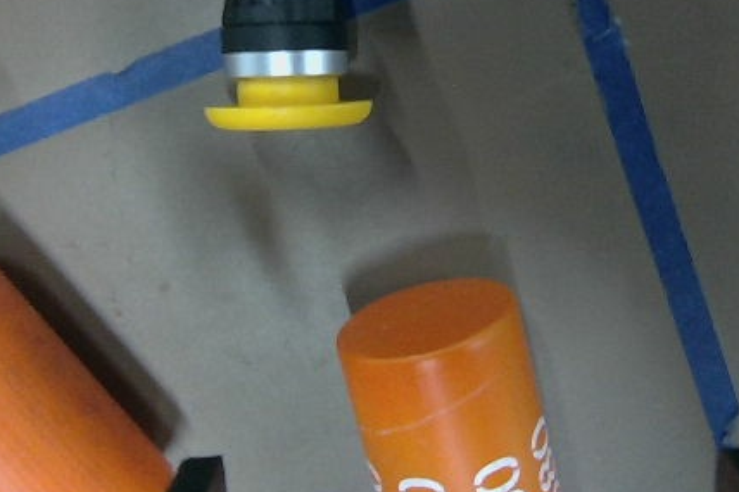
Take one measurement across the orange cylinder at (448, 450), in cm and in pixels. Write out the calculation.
Actual span ~ 4.4 cm
Endpoints: (371, 469), (546, 428)
Span in pixels = sqrt((546 - 371)**2 + (469 - 428)**2) = 180 px
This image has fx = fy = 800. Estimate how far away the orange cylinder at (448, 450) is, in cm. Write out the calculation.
Depth = focal length * actual span / span in pixels = 800 * 4.4 / 180 = 19.6 cm
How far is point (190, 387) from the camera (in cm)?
22.4
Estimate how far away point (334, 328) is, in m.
0.22
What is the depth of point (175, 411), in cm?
22.6
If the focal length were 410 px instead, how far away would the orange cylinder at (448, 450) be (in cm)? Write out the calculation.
Depth = focal length * actual span / span in pixels = 410 * 4.4 / 180 = 10.0 cm
